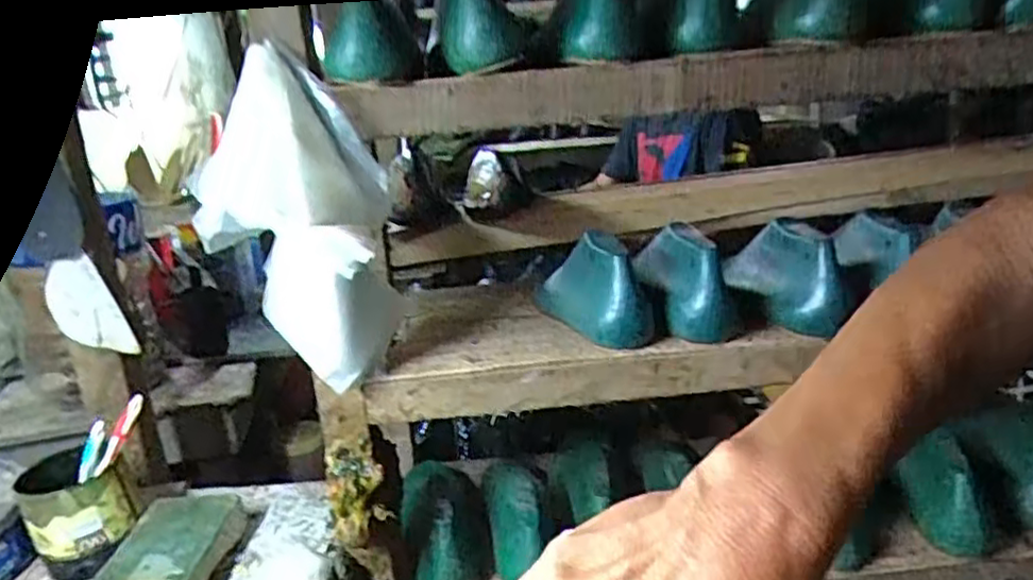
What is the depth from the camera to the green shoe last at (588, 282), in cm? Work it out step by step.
Opposite edges: (564, 261), (654, 339)
Actual span parallel to the image plane ≈ 12.1 cm
Span in pixels = √((654 - 564)² + (339 - 261)²) = 119 px
Focal length ≈ 730 px
Distance from the camera = focal length × actual span / span in pixels = 730 × 12.1 / 119 = 74.2 cm
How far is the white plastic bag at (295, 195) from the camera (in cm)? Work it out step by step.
Opposite edges: (266, 40), (341, 392)
Actual span parallel to the image plane ≈ 29.9 cm
Span in pixels = √((341 - 266)² + (392 - 40)²) = 360 px
Distance from the camera = focal length × actual span / span in pixels = 730 × 29.9 / 360 = 60.6 cm
